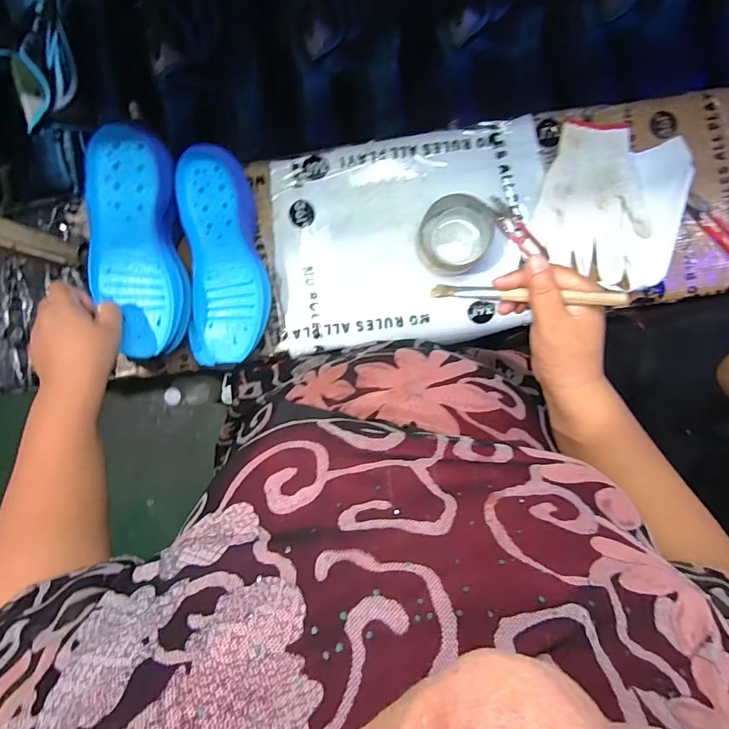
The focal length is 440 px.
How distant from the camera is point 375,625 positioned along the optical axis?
0.628 ft

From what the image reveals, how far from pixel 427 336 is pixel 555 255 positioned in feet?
0.606

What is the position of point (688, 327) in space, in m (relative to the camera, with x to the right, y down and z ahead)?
(0.474, -0.054, 0.643)

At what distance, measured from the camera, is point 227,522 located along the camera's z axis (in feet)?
0.811

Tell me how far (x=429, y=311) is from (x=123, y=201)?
0.359 m

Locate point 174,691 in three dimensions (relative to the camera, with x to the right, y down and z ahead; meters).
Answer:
(-0.070, 0.121, 0.163)

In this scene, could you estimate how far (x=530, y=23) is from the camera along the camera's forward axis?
0.578 meters

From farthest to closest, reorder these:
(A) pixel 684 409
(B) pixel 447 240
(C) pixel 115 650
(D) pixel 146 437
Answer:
(D) pixel 146 437 > (A) pixel 684 409 > (B) pixel 447 240 > (C) pixel 115 650

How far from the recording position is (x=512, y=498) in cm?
25.8

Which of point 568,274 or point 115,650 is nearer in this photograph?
point 115,650

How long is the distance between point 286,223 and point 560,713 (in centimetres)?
54.6

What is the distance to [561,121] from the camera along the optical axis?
1.770 feet

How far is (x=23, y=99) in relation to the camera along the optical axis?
1.854 ft

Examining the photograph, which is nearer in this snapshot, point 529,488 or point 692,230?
point 529,488

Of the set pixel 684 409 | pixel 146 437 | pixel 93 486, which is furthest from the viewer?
pixel 146 437

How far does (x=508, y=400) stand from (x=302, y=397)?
19.3 cm

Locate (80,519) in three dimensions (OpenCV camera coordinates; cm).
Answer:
(-25.4, 13.9, 39.4)

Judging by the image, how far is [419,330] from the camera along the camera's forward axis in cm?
54.8

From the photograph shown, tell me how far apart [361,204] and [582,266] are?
0.929ft

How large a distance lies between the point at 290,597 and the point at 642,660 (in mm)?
164

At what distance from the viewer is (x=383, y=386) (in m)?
0.392

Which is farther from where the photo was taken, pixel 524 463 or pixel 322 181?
pixel 322 181

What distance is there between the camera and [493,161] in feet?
1.789
